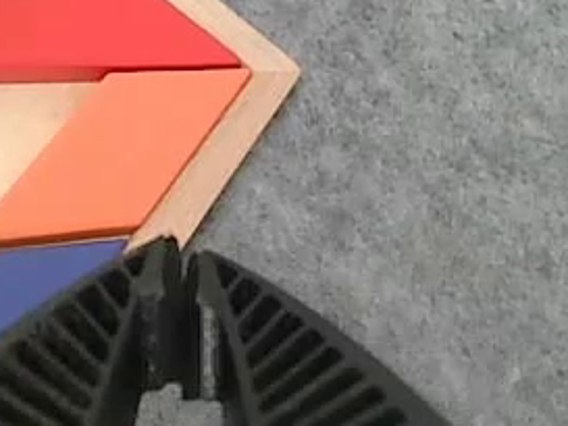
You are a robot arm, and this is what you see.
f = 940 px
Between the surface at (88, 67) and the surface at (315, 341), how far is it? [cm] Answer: They're about 11.1 cm apart.
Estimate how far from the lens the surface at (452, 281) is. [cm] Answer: The depth is 23.3 cm.
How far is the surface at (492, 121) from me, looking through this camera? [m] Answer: Close to 0.257 m.
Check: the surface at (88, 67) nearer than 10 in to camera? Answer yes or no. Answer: yes
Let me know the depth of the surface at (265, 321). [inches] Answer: Its depth is about 4.6 in.
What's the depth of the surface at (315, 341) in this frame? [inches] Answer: Roughly 4.3 in from the viewpoint.
